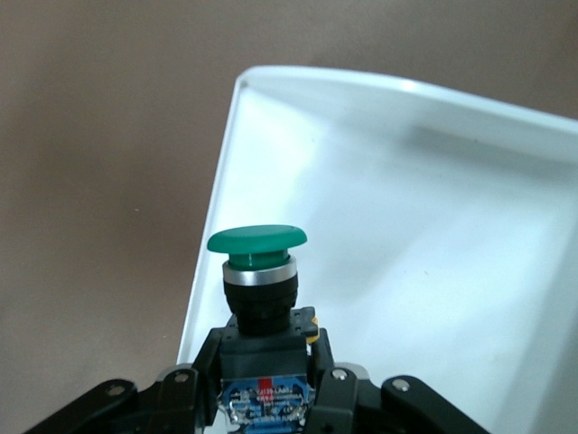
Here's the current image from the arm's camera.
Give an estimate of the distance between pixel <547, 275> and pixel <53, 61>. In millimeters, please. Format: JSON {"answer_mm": 412}
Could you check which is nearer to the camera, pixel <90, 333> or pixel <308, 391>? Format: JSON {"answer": "pixel <308, 391>"}
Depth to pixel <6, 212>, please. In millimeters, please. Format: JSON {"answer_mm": 300}
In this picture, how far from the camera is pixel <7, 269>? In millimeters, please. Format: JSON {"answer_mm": 309}
